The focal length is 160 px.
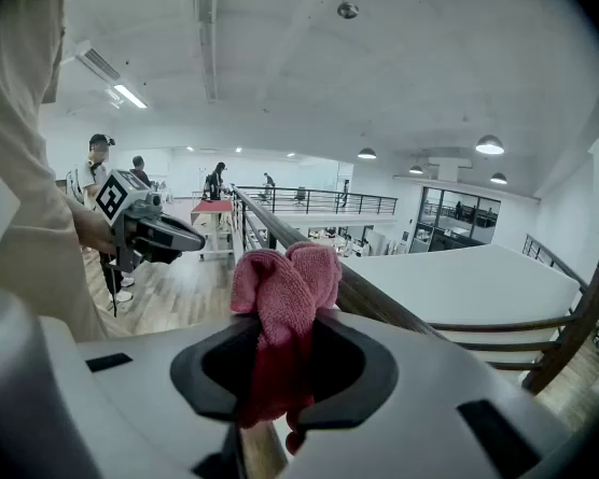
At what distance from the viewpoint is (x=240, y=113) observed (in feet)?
11.87

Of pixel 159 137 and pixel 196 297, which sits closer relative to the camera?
pixel 196 297

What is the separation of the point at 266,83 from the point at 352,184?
16.366 feet

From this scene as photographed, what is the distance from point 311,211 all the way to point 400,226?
5.07 m

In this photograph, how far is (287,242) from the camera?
2.121 feet

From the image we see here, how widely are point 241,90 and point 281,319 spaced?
4.96 meters

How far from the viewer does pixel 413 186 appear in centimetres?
706.5

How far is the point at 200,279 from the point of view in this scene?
1.97 m

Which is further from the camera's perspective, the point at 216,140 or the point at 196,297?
the point at 216,140

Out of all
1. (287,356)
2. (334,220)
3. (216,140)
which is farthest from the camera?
(334,220)

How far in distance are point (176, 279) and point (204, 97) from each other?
428.5 cm

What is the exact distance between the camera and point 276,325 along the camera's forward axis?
107 mm

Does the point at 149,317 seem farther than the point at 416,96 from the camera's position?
No

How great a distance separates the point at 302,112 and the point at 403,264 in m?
4.78

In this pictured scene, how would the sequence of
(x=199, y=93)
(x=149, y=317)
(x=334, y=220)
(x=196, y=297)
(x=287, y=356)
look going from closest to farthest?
(x=287, y=356) → (x=149, y=317) → (x=196, y=297) → (x=199, y=93) → (x=334, y=220)

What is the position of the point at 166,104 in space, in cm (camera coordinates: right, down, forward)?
(-353.1, -358.2, 271.1)

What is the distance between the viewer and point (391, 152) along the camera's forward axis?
19.751ft

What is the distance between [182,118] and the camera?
3.15 metres

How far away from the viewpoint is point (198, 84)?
2343mm

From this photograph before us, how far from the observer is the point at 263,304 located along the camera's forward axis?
106 mm

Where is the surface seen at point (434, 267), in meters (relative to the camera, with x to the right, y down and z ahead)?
(1.375, 0.303, 1.420)

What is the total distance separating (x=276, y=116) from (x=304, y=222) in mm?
3514

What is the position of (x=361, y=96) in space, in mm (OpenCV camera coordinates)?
(1654, -3590, 3173)
